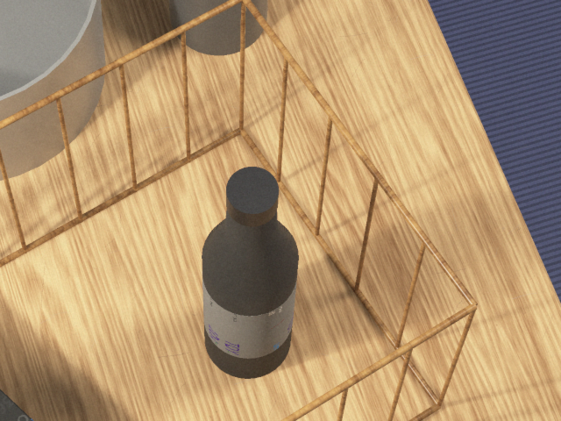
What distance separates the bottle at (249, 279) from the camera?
98.4 cm
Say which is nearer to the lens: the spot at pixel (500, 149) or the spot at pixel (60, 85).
the spot at pixel (60, 85)
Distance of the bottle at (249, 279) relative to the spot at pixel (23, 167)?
26.4 cm
